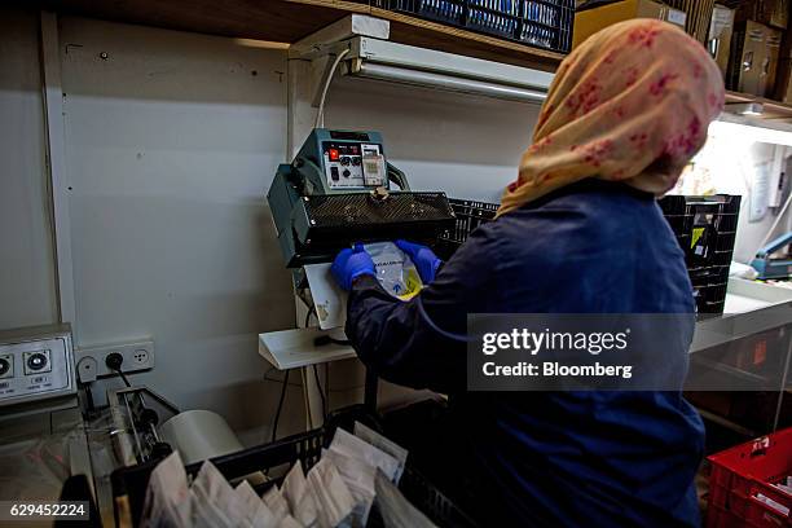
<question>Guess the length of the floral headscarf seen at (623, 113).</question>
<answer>0.38 meters.</answer>
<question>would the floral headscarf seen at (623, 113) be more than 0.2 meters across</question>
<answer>Yep.</answer>
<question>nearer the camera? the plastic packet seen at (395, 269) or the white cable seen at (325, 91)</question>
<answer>The plastic packet.</answer>
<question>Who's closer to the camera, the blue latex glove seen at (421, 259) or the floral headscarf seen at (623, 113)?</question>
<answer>The floral headscarf.</answer>
